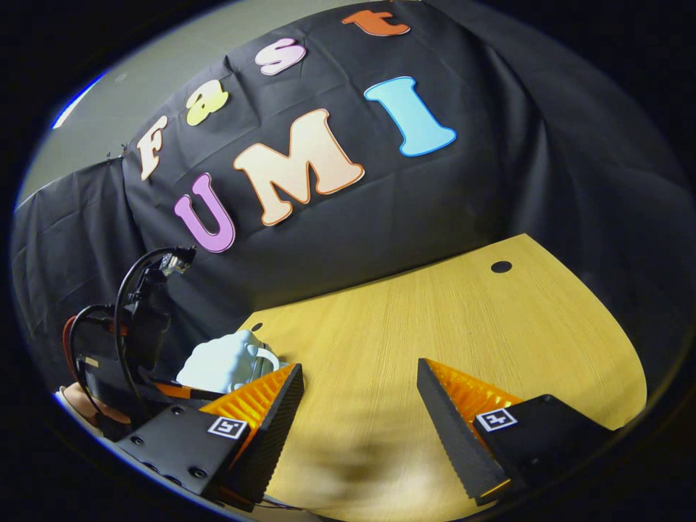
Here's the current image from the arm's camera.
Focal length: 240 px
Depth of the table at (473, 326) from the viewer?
About 15.4 inches

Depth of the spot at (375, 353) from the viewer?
About 18.0 inches

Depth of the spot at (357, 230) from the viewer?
About 27.4 inches

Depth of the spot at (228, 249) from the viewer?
About 32.1 inches

